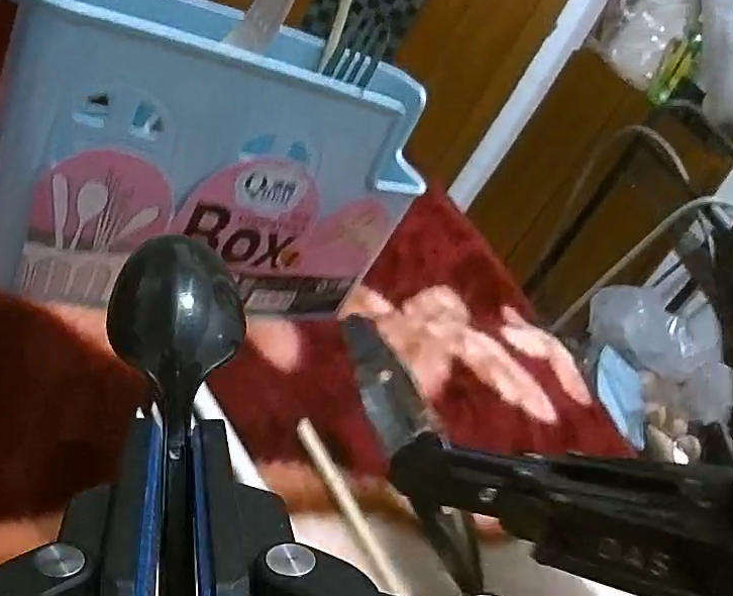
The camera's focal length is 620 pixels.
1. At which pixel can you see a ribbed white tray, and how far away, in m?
Not in frame
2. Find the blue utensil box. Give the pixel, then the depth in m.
196,152, 0.204 m
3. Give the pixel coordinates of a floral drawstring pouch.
Floral drawstring pouch not visible
